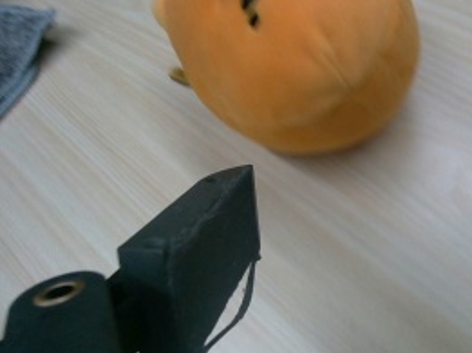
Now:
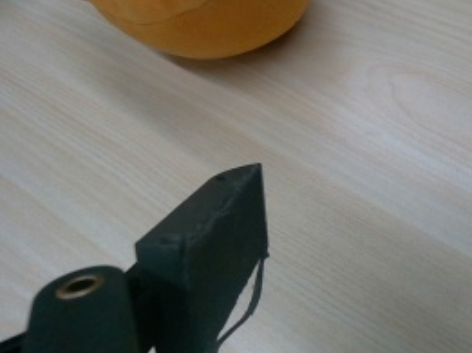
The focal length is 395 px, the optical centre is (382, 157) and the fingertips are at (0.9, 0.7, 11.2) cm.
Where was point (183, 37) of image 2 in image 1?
[284, 138]
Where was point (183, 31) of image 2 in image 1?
[285, 135]
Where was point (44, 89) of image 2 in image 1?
[135, 159]
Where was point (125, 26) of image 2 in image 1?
[227, 121]
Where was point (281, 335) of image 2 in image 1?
out of view
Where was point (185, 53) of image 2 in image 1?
[282, 148]
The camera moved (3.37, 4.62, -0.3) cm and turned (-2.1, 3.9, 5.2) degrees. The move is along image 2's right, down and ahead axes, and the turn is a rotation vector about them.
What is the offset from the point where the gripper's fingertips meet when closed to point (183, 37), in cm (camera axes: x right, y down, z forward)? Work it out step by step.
Same point in image 1: (284, 138)
Lens distortion: small
Without the rotation = (284, 138) rotated by (2.1, -3.9, -5.2) degrees = (253, 133)
Parallax in y = 133 - 37 = 96 px
Pixels from centre = 133 - 157 = -24 px
Depth = (focal length * move down - pixels from centre * move ahead) / parallax = (395 * 4.62 - (-24) * (-0.3)) / 96 = (1824.9 - 7.2) / 96 = 1817.7 / 96 = 18.9 cm
Right of the camera = (x - centre x) * depth / focal length = (183 - 382) * 18.9 / 395 = -9.5 cm
Down from the camera = (y - centre y) * depth / focal length = (37 - 157) * 18.9 / 395 = -5.7 cm
From the fingertips = (right, down, depth) - fingertips = (-9.5, -5.7, 18.9) - (0.9, 0.7, 11.2) = (-10.4, -6.4, 7.7) cm
If I closed now, would that point be between the fingertips? no
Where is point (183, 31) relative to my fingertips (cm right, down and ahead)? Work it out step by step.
Same point in image 1: (285, 135)
Lens distortion: small
Without the rotation = (285, 135) rotated by (2.1, -3.9, -5.2) degrees = (253, 130)
Parallax in y = 130 - 31 = 99 px
Pixels from centre = 130 - 157 = -27 px
Depth = (focal length * move down - pixels from centre * move ahead) / parallax = (395 * 4.62 - (-27) * (-0.3)) / 99 = (1824.9 - 8.1) / 99 = 1816.8 / 99 = 18.4 cm
Right of the camera = (x - centre x) * depth / focal length = (183 - 382) * 18.4 / 395 = -9.3 cm
Down from the camera = (y - centre y) * depth / focal length = (31 - 157) * 18.4 / 395 = -5.9 cm
From the fingertips = (right, down, depth) - fingertips = (-9.3, -5.9, 18.4) - (0.9, 0.7, 11.2) = (-10.2, -6.6, 7.2) cm
If I closed now, would that point be between the fingertips? no
